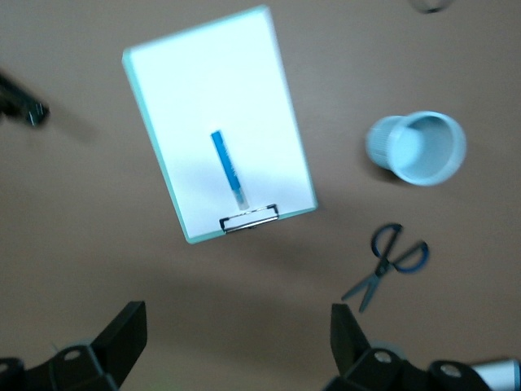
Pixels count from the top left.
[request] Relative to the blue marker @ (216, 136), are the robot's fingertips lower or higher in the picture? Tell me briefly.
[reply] The robot's fingertips are lower in the picture.
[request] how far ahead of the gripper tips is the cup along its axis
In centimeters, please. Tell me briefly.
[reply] Close to 30.8 centimetres.
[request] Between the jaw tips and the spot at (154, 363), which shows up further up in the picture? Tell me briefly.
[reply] In the picture, the jaw tips appear further up.
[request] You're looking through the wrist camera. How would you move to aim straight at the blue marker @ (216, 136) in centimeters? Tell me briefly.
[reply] You'd go 5.6 centimetres left and 11.4 centimetres up.
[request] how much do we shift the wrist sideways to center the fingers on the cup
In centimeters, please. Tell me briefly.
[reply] 24.6 centimetres right to line up with the cup.
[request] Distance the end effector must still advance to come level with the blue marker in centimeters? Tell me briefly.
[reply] 32.9 centimetres.
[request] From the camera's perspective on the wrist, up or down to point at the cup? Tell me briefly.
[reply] Up.
